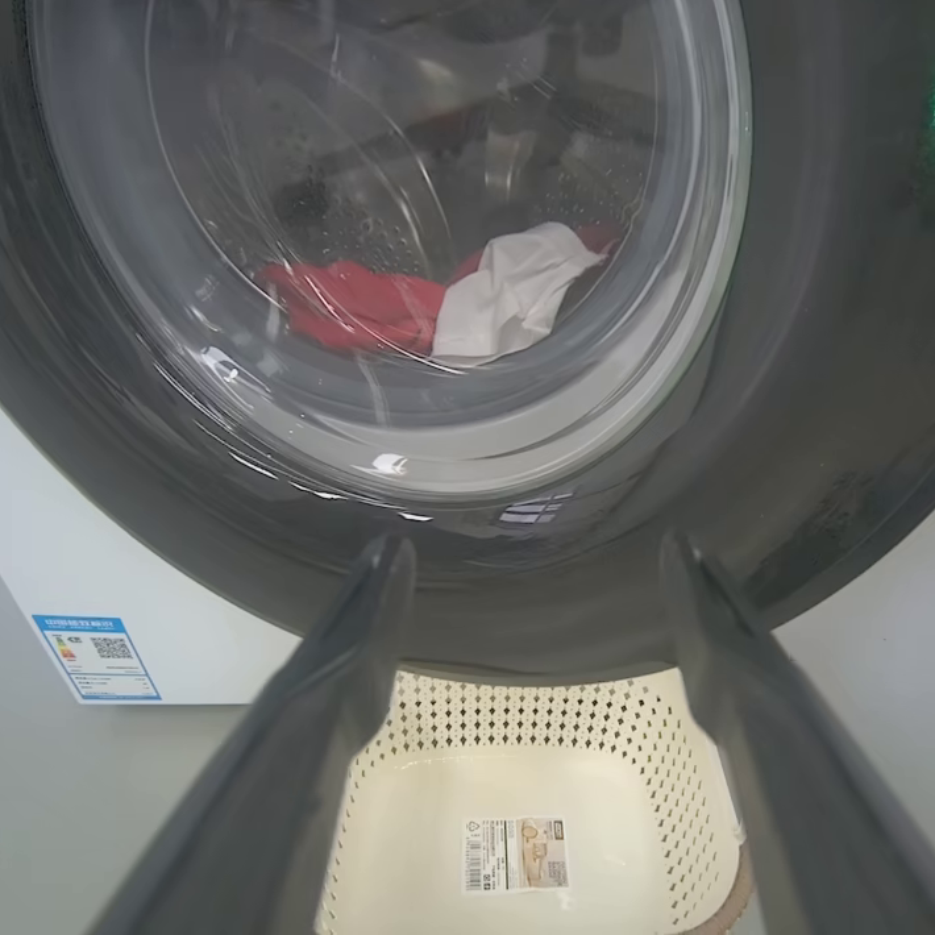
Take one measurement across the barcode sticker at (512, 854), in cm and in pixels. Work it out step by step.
Real size ≈ 8.2 cm
Endpoints: (462, 857), (567, 851)
Size in the image = √((567 − 462)² + (857 − 851)²) = 105 px
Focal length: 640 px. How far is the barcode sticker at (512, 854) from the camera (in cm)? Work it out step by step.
Depth = focal length × real size / size in the image = 640 × 8.2 / 105 = 50.0 cm
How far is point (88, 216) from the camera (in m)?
0.314
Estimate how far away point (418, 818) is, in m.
0.515
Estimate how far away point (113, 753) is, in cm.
54.2
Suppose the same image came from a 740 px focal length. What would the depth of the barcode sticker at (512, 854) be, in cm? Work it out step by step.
Depth = focal length × real size / size in the image = 740 × 8.2 / 105 = 57.8 cm
